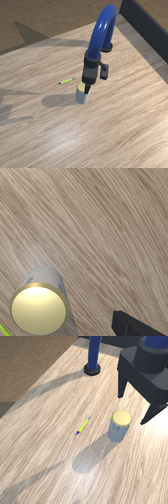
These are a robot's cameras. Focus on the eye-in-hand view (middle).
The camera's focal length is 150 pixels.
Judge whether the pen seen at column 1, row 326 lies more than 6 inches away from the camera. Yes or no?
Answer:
Yes
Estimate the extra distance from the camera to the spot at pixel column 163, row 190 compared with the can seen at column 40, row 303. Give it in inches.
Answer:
The spot at pixel column 163, row 190 sits 6.3 inches further back.
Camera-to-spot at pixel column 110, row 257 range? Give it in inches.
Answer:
That's 11.2 inches.
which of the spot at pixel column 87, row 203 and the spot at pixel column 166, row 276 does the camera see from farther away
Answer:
I think the spot at pixel column 166, row 276.
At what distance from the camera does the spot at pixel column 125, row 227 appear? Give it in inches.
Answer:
11.4 inches or so.
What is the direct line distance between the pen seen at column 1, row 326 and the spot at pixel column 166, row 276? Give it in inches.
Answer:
Around 14.6 inches, point to point.
